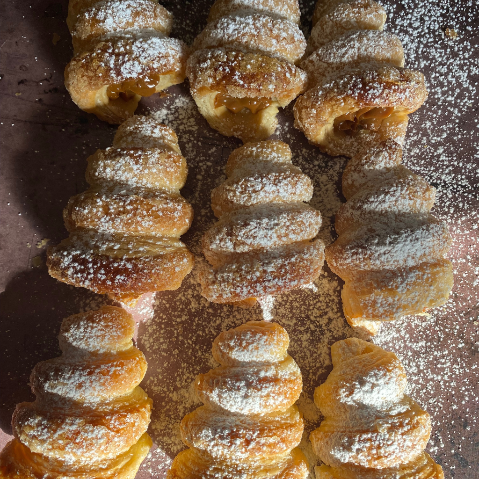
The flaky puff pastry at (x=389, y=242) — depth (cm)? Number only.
20.8
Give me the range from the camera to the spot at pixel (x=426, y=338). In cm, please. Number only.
24.8
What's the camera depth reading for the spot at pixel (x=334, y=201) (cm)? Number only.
24.7
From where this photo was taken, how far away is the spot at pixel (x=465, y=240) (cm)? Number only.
25.0
